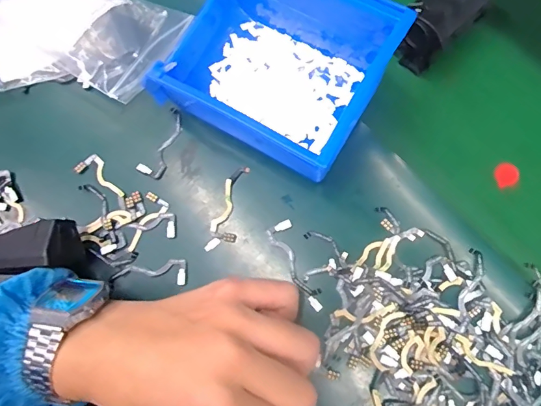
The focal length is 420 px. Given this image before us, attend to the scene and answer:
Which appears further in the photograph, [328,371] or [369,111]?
[369,111]

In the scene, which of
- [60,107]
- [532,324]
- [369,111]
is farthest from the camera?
[60,107]

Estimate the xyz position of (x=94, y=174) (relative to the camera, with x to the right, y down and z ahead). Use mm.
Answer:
(-127, -21, 314)

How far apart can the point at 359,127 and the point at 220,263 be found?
5.28 inches

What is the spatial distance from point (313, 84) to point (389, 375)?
0.663 feet

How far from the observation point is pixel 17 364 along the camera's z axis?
0.227m

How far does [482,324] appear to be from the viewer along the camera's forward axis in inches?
10.17

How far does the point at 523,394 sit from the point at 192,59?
30.1cm

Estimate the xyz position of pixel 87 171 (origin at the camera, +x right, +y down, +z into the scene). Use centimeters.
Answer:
(-13.2, -2.3, 31.5)

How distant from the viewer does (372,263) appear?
0.905ft

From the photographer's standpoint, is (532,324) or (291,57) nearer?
(532,324)

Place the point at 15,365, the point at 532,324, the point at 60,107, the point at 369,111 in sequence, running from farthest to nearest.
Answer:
1. the point at 60,107
2. the point at 369,111
3. the point at 532,324
4. the point at 15,365

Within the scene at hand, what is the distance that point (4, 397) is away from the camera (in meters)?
0.226

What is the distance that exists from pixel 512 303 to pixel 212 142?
8.95 inches

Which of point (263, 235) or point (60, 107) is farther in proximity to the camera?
point (60, 107)

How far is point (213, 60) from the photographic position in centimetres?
31.2

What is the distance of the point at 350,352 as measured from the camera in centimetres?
26.8

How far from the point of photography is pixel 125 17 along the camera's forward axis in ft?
1.096

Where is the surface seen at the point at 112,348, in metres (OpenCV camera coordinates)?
(-0.082, 0.076, 0.225)

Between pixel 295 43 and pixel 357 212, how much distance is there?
134mm

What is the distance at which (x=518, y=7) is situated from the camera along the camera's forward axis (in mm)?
372

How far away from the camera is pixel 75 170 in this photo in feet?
1.032

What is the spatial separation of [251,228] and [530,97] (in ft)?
0.762
